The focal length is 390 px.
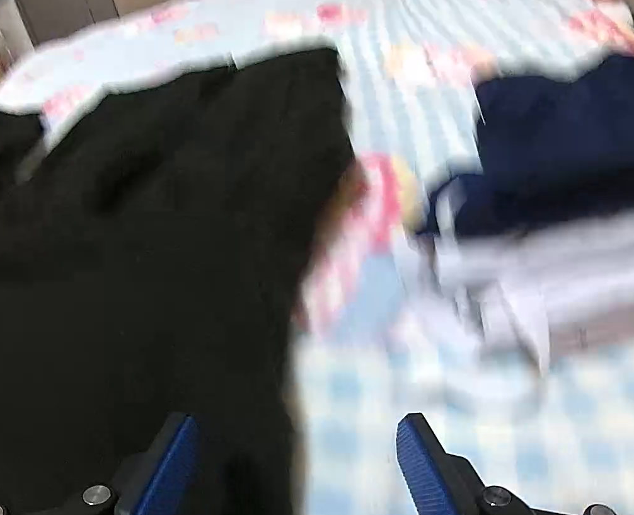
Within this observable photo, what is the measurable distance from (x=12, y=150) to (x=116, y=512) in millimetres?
678

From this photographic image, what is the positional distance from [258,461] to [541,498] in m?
0.138

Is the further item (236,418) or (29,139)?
(29,139)

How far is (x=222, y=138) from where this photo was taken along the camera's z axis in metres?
0.355

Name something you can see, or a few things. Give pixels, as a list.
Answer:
- checked bedsheet (578,445)

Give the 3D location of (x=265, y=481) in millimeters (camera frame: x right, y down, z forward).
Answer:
(-24, 107, 162)

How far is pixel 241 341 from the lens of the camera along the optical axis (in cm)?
21.5

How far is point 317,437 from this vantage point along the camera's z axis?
184mm

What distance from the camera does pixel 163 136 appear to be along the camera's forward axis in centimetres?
39.0

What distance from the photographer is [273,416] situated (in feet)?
0.616

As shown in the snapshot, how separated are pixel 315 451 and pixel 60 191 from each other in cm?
37.0

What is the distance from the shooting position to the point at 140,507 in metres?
0.063

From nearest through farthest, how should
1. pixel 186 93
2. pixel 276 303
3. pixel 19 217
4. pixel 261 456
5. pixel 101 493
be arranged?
1. pixel 101 493
2. pixel 261 456
3. pixel 276 303
4. pixel 19 217
5. pixel 186 93

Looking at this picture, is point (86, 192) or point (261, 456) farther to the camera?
point (86, 192)

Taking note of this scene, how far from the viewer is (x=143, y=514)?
0.203 feet

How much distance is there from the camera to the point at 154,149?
0.374 metres

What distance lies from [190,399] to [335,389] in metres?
0.078

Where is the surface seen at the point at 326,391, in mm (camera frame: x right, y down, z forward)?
(5, 72, 201)
